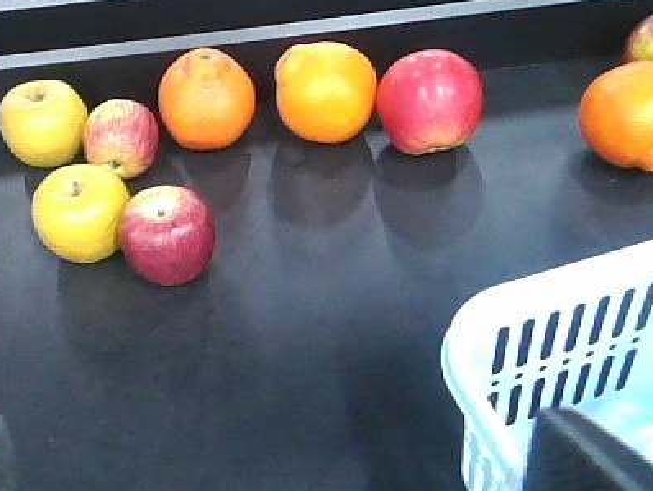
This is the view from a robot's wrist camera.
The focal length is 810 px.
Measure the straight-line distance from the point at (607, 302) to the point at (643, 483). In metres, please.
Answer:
Somewhere around 0.440 metres.
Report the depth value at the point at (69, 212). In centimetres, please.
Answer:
It's roughly 63.4 centimetres from the lens.
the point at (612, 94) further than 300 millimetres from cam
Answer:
yes
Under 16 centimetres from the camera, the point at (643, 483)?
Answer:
yes
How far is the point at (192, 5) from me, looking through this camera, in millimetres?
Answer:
Around 856 millimetres.
